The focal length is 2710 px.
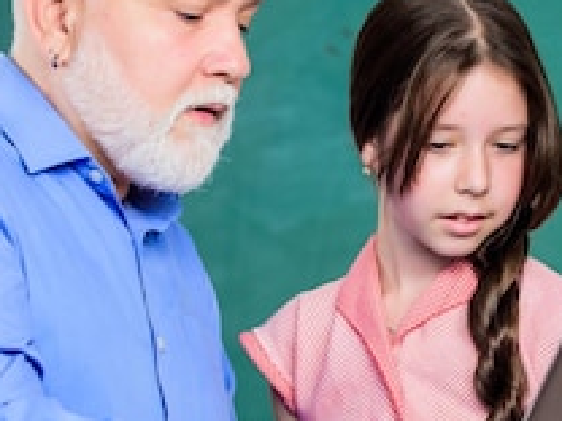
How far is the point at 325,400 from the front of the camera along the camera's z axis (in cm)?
244

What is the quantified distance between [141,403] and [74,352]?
0.08 m

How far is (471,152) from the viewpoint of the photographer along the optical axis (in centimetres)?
237

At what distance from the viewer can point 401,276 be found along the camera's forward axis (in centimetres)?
246

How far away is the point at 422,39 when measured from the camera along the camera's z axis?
2.40m

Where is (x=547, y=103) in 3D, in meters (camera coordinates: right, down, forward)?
(0.24, -0.09, 2.41)

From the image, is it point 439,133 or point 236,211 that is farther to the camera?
point 236,211

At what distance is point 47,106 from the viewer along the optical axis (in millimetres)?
2172

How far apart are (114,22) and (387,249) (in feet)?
1.45

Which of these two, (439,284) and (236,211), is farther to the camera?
(236,211)

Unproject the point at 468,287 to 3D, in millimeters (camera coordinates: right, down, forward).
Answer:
(166, 68, 2407)

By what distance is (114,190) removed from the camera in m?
2.18

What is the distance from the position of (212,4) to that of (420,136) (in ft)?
1.03

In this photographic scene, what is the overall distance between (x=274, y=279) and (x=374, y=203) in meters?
0.23

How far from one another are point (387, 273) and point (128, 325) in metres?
0.43

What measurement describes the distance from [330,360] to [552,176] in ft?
0.85

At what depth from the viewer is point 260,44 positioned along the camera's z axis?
3.94 meters

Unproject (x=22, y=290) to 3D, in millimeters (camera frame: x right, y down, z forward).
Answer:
(-188, 58, 1967)

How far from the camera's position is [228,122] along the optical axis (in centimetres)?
219

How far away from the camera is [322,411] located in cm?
244
